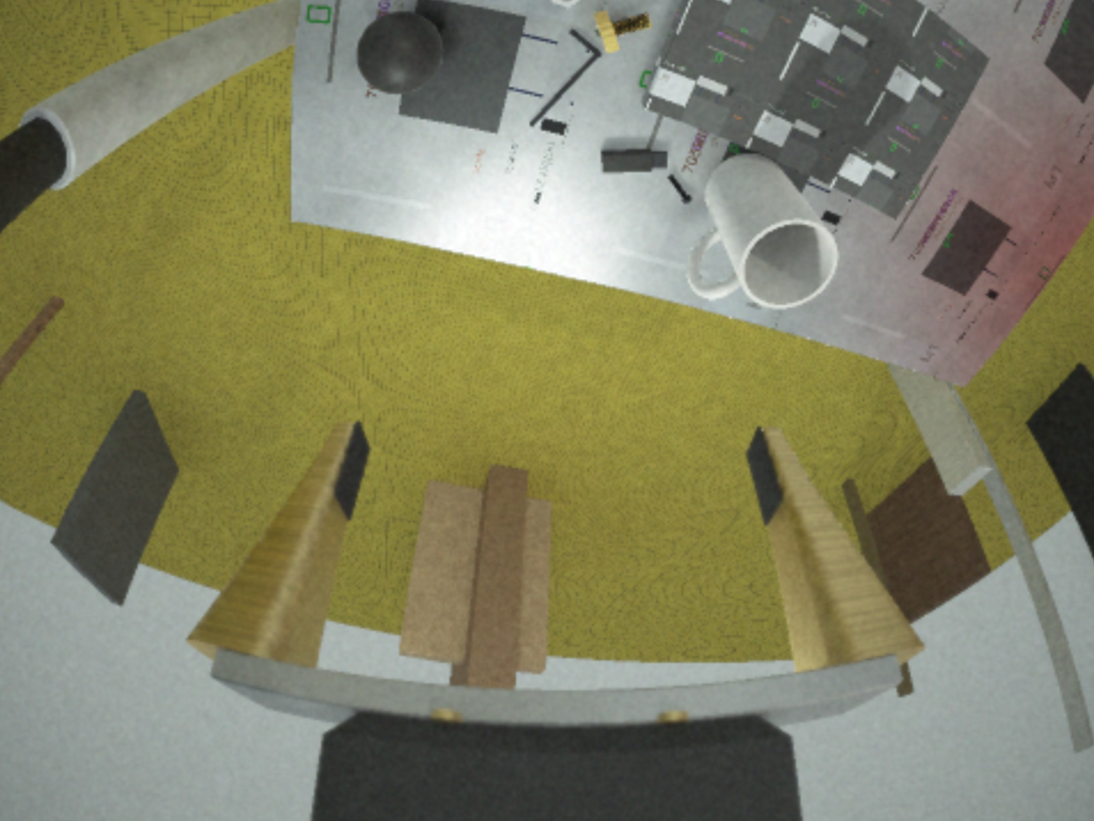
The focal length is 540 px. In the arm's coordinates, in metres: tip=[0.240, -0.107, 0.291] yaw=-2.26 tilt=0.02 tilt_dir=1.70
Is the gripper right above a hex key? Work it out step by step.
Hex key: at (574, 76)
Spot straight below the gripper: (564, 89)
Gap right in the picture ≈ 0.006 m
Gap up in the picture ≈ 0.009 m
Picture right, in the arm's axes = (cos(yaw), sin(yaw)) = (cos(-2.26), sin(-2.26)) = (-0.636, -0.772)
Picture up, in the arm's axes = (-sin(yaw), cos(yaw)) = (0.772, -0.636)
Move = gap right · picture right + gap up · picture up = 0.006 · (-0.636, -0.772) + 0.009 · (0.772, -0.636) = (0.003, -0.010) m
Goal = tip + move = (0.240, -0.107) + (0.003, -0.010) = (0.243, -0.117) m
Length of the move = √(0.003² + (-0.010)²) = 0.010 m
Lined up (within 0.02 m)? 0.010 < 0.02, so yes
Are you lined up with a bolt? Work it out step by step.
Bolt: at (618, 28)
Spot straight below the gripper: (564, 89)
Gap right in the picture ≈ 0.032 m
Gap up in the picture ≈ 0.047 m
Picture right, in the arm's axes = (cos(yaw), sin(yaw)) = (cos(-2.26), sin(-2.26)) = (-0.636, -0.772)
Picture up, in the arm's axes = (-sin(yaw), cos(yaw)) = (0.772, -0.636)
Move = gap right · picture right + gap up · picture up = 0.032 · (-0.636, -0.772) + 0.047 · (0.772, -0.636) = (0.016, -0.055) m
Goal = tip + move = (0.240, -0.107) + (0.016, -0.055) = (0.256, -0.162) m
Length of the move = √(0.016² + (-0.055)²) = 0.057 m
Lined up (within 0.02 m)? 0.057 ≥ 0.02, so no
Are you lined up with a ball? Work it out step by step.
Ball: at (400, 53)
Spot straight below the gripper: (564, 89)
Gap right in the picture ≈ -0.099 m
Gap up in the picture ≈ 0.039 m
Picture right, in the arm's axes = (cos(yaw), sin(yaw)) = (cos(-2.26), sin(-2.26)) = (-0.636, -0.772)
Picture up, in the arm's axes = (-sin(yaw), cos(yaw)) = (0.772, -0.636)
Move = gap right · picture right + gap up · picture up = -0.099 · (-0.636, -0.772) + 0.039 · (0.772, -0.636) = (0.093, 0.052) m
Goal = tip + move = (0.240, -0.107) + (0.093, 0.052) = (0.333, -0.055) m
Length of the move = √(0.093² + 0.052²) = 0.107 m
Lined up (within 0.02 m)? 0.107 ≥ 0.02, so no
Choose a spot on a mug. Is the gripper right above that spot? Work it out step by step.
Mug: at (783, 253)
Spot straight below the gripper: (564, 89)
Gap right in the picture ≈ 0.165 m
Gap up in the picture ≈ -0.097 m
Picture right, in the arm's axes = (cos(yaw), sin(yaw)) = (cos(-2.26), sin(-2.26)) = (-0.636, -0.772)
Picture up, in the arm's axes = (-sin(yaw), cos(yaw)) = (0.772, -0.636)
Move = gap right · picture right + gap up · picture up = 0.165 · (-0.636, -0.772) + (-0.097) · (0.772, -0.636) = (-0.180, -0.066) m
Goal = tip + move = (0.240, -0.107) + (-0.180, -0.066) = (0.060, -0.173) m
Length of the move = √((-0.180)² + (-0.066)²) = 0.192 m
Lined up (within 0.02 m)? 0.192 ≥ 0.02, so no
